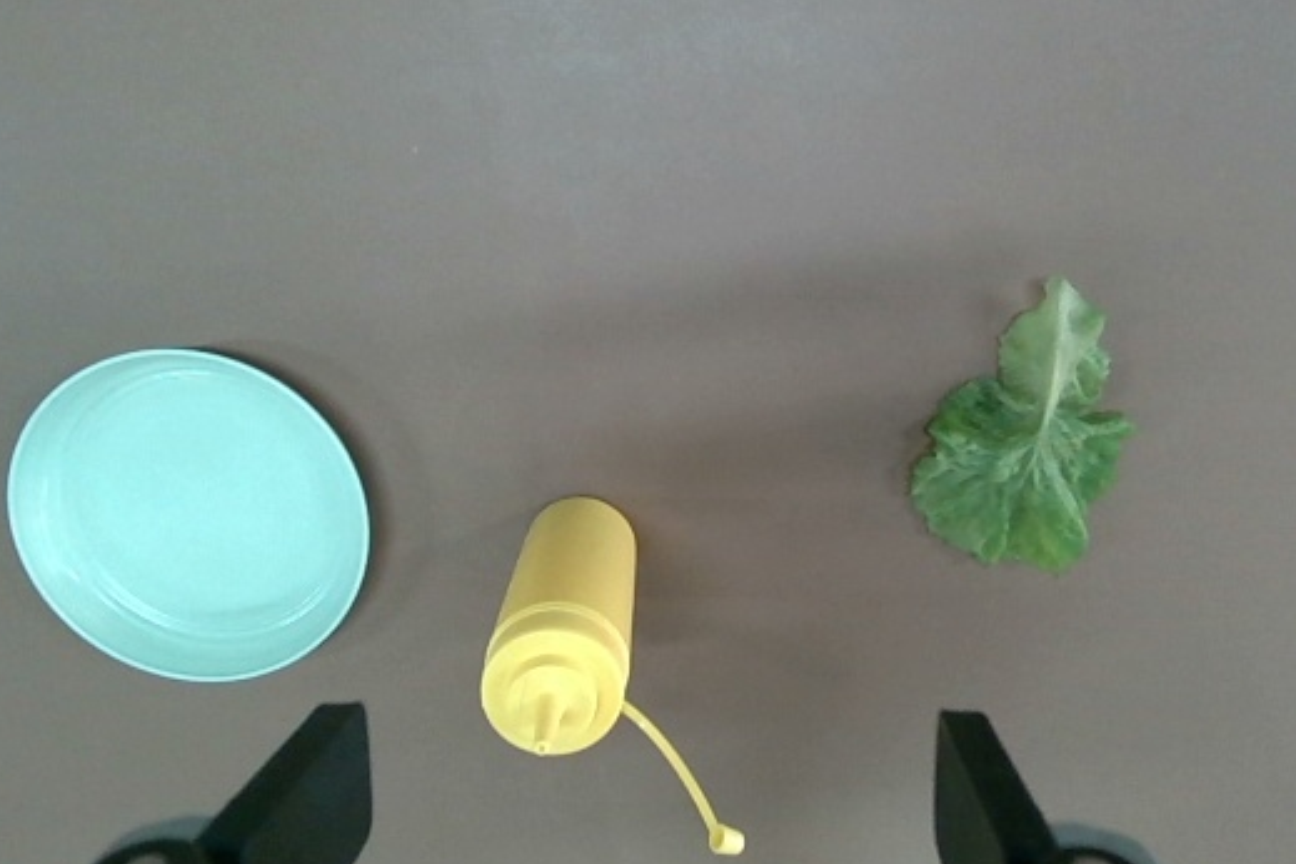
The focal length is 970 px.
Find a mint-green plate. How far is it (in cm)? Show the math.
Pixel: (188, 515)
Edges: (11, 515), (368, 515)
Apparent size = 368 − 11 = 357 px
Actual size ≈ 19.7 cm
Depth = focal length × actual size ÷ apparent size = 970 × 19.7 ÷ 357 = 53.5 cm
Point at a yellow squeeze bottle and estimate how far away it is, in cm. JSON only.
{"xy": [555, 677], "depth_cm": 40.3}
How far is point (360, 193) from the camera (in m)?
0.52
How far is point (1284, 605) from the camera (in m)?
0.60
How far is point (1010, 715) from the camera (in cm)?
61.0
